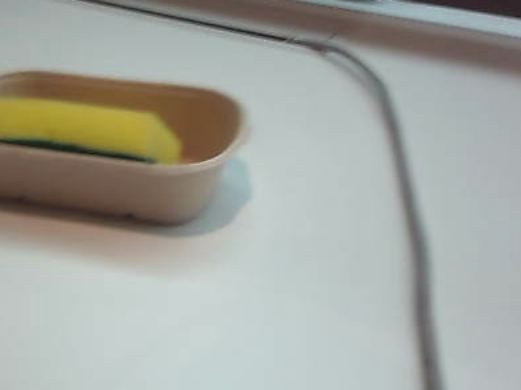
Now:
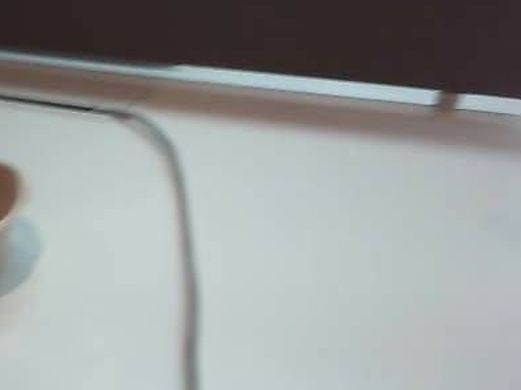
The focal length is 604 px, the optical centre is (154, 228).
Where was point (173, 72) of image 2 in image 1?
[376, 6]
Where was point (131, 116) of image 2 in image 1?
[330, 49]
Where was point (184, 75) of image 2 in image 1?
[387, 10]
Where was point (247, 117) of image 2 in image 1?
[467, 61]
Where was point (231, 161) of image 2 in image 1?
[452, 108]
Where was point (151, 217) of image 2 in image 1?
[363, 160]
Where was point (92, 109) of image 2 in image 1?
[287, 40]
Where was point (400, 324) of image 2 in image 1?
out of view
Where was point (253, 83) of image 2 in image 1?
[472, 24]
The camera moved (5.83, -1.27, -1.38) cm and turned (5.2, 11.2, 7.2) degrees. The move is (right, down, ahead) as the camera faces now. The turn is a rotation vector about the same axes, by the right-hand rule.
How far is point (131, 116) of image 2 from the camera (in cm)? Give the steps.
Match in image 1: (330, 49)
Lens distortion: small
With the camera's turn undone = (330, 49) rotated by (-5.2, -11.2, -7.2) degrees = (186, 100)
Shift in x = 186 - 131 = 55 px
Pixels from centre = 186 - 154 = 32 px
Depth = (focal length * move right - pixels from centre * move ahead) / shift = (604 * 5.83 - 32 * (-1.38)) / 55 = (3521.32 - (-44.16)) / 55 = 3565.48 / 55 = 64.8 cm
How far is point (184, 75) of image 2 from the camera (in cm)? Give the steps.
Match in image 1: (387, 10)
Lens distortion: small
With the camera's turn undone = (387, 10) rotated by (-5.2, -11.2, -7.2) degrees = (232, 61)
Shift in x = 232 - 184 = 48 px
Pixels from centre = 232 - 154 = 78 px
Depth = (focal length * move right - pixels from centre * move ahead) / shift = (604 * 5.83 - 78 * (-1.38)) / 48 = (3521.32 - (-107.64)) / 48 = 3628.96 / 48 = 75.6 cm
